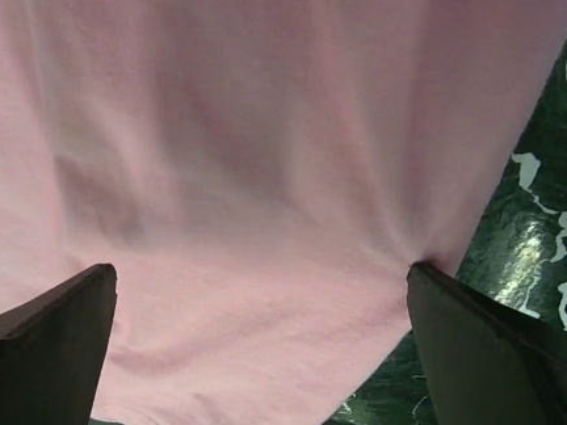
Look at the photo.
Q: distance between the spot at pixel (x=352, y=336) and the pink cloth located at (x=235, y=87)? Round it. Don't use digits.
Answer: Nine centimetres.
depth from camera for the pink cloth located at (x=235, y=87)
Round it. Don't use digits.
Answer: Twelve centimetres.
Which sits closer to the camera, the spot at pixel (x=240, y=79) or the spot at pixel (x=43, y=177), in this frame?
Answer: The spot at pixel (x=240, y=79).
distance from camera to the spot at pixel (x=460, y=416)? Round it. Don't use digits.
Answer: Eleven centimetres.
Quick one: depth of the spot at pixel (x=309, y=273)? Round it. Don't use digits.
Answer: Fifteen centimetres.
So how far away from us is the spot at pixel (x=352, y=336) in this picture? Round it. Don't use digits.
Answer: Seventeen centimetres.
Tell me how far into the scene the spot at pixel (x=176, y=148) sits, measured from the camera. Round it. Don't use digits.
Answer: Thirteen centimetres.
